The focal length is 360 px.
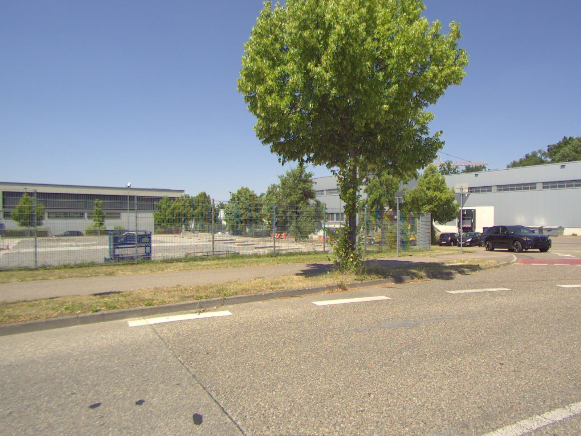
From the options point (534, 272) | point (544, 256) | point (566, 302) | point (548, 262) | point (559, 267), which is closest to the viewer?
point (566, 302)

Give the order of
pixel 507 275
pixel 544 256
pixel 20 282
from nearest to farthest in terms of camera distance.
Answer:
pixel 20 282
pixel 507 275
pixel 544 256

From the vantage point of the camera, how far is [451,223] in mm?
71012

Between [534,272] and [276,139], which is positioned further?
[534,272]

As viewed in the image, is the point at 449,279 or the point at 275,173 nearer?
the point at 449,279

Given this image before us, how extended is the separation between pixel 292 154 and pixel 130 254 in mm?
6206

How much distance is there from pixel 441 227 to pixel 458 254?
6282cm

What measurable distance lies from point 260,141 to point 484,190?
6837 centimetres

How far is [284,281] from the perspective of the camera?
7341 millimetres

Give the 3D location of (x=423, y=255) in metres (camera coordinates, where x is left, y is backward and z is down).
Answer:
(-5.27, -13.98, 1.45)

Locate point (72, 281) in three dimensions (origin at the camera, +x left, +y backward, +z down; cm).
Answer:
(470, -791, 131)

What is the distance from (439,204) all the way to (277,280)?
3981 centimetres

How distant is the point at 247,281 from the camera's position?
771cm

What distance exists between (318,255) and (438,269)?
5204mm

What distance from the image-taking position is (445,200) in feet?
135

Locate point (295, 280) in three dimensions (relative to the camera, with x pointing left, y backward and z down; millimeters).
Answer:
(-114, -7370, 1231)

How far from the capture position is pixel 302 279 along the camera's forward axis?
750cm

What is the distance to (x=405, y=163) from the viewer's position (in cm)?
937

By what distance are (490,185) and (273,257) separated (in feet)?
212

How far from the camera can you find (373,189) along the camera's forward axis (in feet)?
96.6

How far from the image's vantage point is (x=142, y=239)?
12913mm

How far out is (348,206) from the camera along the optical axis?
28.7 ft

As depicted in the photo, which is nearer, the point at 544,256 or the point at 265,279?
the point at 265,279
